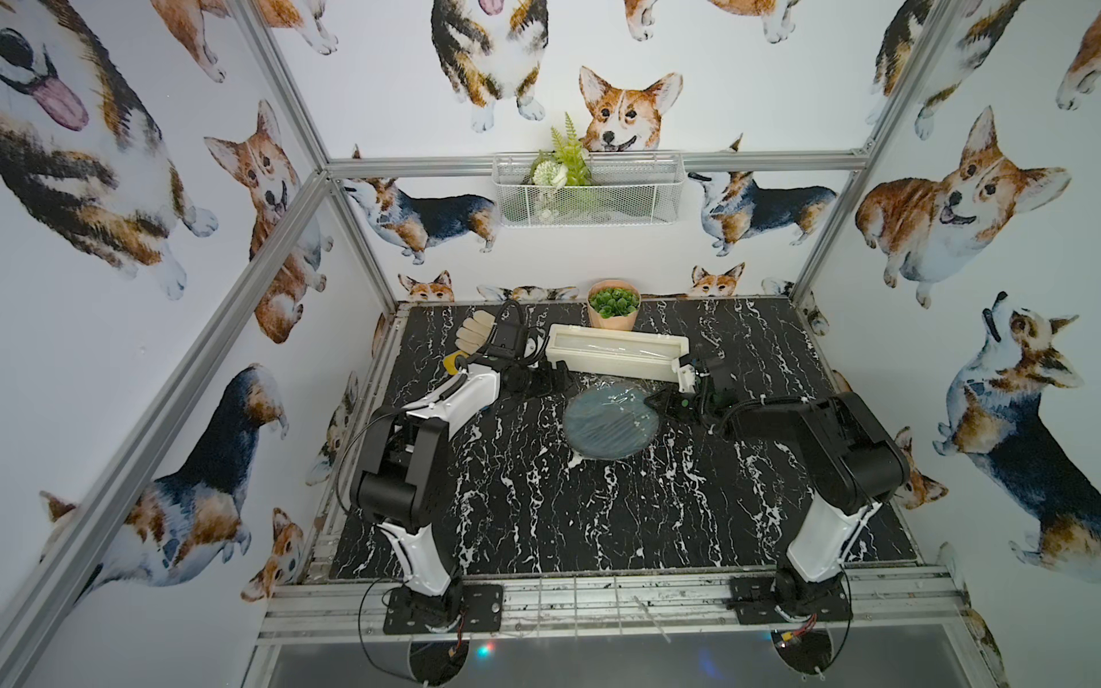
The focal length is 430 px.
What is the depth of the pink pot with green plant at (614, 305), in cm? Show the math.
True size ≈ 12.5 cm
Edges: (588, 305), (639, 305)
Apparent size = 639 − 588 = 51 px
Depth = focal length × true size ÷ apparent size = 430 × 12.5 ÷ 51 = 105.4 cm
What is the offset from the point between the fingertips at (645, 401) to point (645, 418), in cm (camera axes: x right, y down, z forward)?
-0.6, 3.3, -2.8
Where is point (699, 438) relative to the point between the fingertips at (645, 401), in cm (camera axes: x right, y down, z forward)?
11.7, 8.0, -2.5
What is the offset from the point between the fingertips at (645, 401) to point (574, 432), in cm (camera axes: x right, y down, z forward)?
-16.4, 6.2, -3.7
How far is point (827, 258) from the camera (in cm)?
113.4
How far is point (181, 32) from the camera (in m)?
0.614
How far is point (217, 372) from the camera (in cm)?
61.7
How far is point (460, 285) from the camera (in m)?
1.242
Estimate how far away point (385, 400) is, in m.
1.040
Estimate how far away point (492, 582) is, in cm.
78.9
